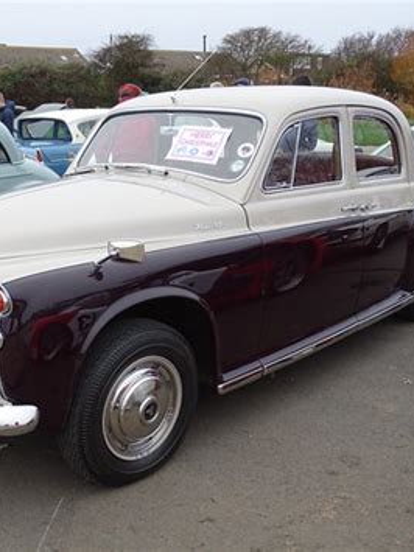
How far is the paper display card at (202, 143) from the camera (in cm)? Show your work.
Edges: (164, 158), (231, 130)
True span ≈ 41.4 cm
Span in pixels = sqrt((231 - 164)^2 + (158 - 130)^2) = 73 px
Focal length ≈ 660 px
Distance from the camera = focal length * true span / span in pixels = 660 * 41.4 / 73 = 374.3 cm
